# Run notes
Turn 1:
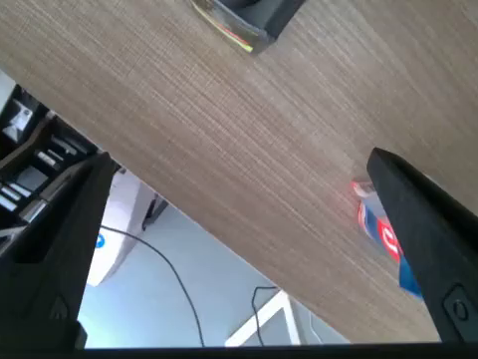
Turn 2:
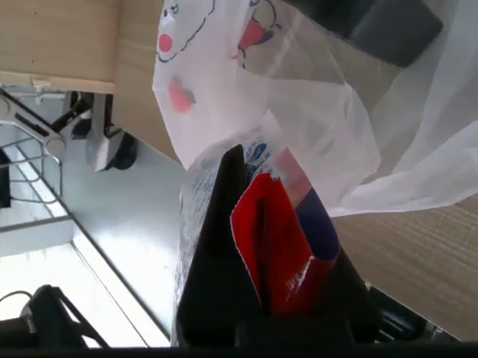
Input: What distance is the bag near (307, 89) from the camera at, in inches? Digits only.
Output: 10.7
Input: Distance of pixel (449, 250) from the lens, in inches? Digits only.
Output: 8.8
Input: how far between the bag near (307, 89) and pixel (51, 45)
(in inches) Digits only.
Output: 15.2
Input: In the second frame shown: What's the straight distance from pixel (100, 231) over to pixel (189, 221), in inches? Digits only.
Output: 94.9
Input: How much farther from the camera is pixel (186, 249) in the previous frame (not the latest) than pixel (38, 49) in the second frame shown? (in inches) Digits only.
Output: 30.0
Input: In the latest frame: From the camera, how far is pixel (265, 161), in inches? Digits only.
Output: 4.0
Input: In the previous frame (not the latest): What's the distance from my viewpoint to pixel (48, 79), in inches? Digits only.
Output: 9.8
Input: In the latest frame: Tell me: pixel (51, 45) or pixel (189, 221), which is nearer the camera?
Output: pixel (189, 221)
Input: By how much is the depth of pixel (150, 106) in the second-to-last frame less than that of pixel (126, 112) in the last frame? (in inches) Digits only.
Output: 9.1
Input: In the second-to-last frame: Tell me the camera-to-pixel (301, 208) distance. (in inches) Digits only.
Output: 11.4
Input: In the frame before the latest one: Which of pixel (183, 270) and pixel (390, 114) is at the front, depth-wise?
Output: pixel (390, 114)
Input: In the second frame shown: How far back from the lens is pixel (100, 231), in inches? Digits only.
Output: 90.6
